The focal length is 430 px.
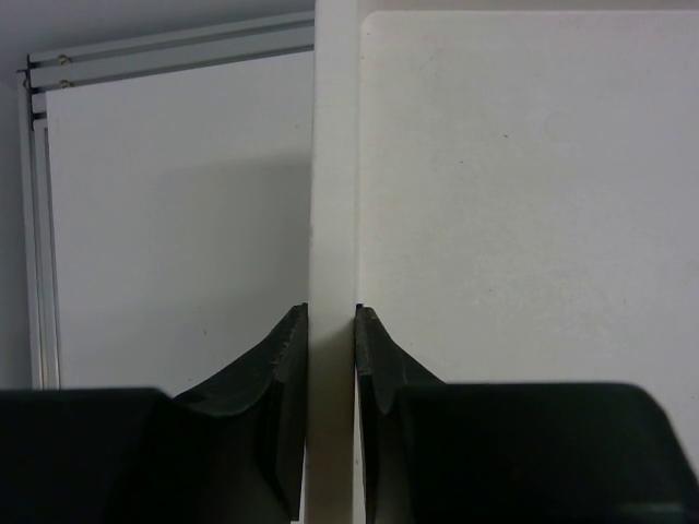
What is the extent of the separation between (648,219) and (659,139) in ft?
0.117

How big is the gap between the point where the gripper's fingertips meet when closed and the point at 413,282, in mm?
40

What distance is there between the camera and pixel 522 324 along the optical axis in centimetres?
17.1

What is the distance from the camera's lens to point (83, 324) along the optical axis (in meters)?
0.413

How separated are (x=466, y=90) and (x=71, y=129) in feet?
1.418

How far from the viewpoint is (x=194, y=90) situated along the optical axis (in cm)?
43.9

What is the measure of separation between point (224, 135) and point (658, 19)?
363mm

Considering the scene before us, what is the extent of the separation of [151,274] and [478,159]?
35.1 cm

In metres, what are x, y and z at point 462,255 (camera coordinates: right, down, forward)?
(0.044, -0.002, 0.173)

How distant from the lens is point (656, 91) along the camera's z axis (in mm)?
182

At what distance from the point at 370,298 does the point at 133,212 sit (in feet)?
1.139

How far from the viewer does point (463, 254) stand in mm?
173

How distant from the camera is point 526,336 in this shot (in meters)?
0.170

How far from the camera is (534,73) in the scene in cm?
18.1

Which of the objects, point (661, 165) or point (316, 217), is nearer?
point (316, 217)

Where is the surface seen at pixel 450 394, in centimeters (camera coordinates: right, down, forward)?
(0.8, 1.0, 3.3)

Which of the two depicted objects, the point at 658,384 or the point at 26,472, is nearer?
the point at 26,472

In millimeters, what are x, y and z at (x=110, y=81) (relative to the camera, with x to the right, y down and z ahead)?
(-264, -197, 461)

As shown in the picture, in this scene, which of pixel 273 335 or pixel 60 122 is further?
pixel 60 122

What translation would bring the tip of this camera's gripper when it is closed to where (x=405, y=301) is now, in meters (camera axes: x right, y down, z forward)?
(0.028, -0.003, 0.022)

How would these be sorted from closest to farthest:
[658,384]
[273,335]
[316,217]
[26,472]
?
[26,472] < [273,335] < [316,217] < [658,384]

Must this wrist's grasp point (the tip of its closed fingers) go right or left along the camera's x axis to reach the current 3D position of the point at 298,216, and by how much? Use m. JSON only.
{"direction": "left", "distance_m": 0.047}

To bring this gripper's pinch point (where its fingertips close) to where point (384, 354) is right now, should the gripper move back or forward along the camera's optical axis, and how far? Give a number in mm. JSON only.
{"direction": "back", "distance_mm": 52}

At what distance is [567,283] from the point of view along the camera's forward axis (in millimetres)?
172

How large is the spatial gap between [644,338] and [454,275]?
8.1cm

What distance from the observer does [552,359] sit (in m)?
0.169

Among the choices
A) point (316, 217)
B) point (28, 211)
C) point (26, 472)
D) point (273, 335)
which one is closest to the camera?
point (26, 472)
